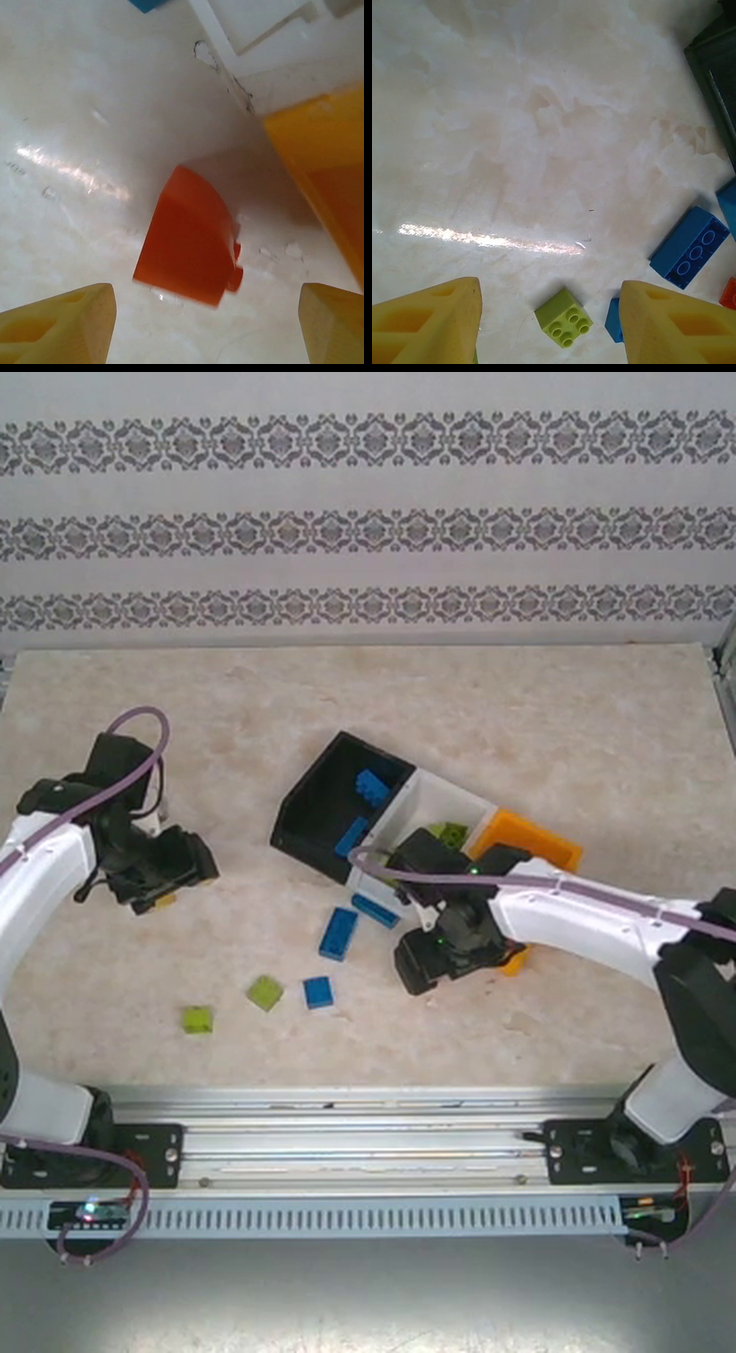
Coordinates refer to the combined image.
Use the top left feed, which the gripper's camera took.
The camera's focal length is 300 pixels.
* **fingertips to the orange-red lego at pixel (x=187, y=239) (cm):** 2.1
